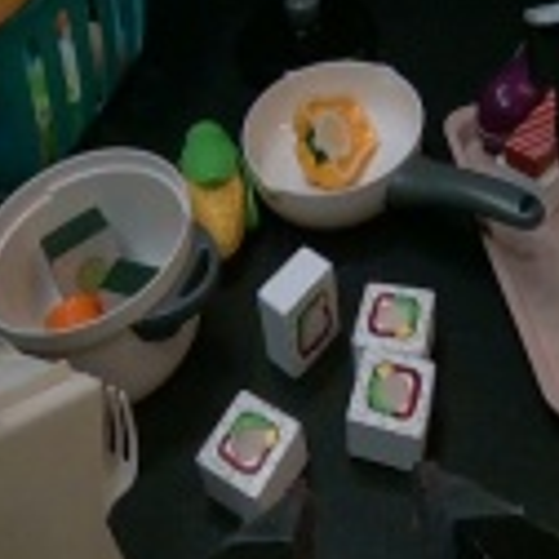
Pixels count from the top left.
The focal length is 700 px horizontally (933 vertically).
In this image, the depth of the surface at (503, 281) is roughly 39.4 cm.
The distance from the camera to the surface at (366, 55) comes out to 54.3 cm.
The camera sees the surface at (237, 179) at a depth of 44.7 cm.
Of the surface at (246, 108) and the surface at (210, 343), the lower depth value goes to the surface at (210, 343).
